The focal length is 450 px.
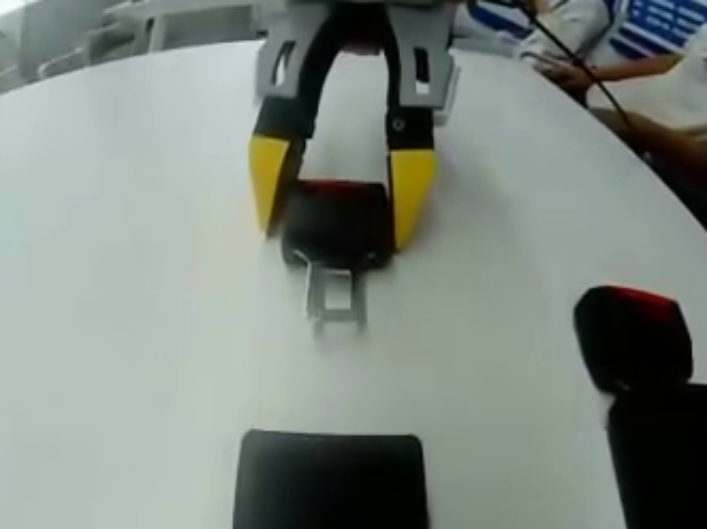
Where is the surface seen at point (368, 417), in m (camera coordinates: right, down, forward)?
(0.006, 0.053, 0.153)

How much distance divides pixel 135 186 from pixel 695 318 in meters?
0.356

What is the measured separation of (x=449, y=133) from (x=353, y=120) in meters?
0.076

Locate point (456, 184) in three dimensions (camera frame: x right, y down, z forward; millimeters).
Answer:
(65, -53, 285)

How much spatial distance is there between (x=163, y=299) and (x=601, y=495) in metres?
0.199

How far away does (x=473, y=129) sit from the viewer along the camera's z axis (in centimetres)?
36.6

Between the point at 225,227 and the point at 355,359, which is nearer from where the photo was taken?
the point at 355,359

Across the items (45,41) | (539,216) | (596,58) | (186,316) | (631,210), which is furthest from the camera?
(45,41)

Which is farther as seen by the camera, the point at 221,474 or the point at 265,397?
the point at 265,397

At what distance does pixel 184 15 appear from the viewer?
6.045 ft

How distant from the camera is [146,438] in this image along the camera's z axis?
0.457ft

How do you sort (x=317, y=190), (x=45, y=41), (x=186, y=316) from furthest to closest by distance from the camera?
(x=45, y=41) → (x=317, y=190) → (x=186, y=316)

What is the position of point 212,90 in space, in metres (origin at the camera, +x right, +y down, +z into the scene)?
(-0.135, -0.182, 0.421)

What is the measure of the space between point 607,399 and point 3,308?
0.966 ft

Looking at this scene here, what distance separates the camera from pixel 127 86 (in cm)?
46.4

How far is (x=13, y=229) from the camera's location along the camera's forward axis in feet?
0.791

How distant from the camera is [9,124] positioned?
1.374 ft

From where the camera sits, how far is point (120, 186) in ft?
0.897

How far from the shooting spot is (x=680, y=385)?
0.142 m

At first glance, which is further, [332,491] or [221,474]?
[221,474]

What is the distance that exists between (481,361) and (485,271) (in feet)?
0.189

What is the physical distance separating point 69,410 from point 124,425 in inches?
1.08

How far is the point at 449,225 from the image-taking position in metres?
0.248
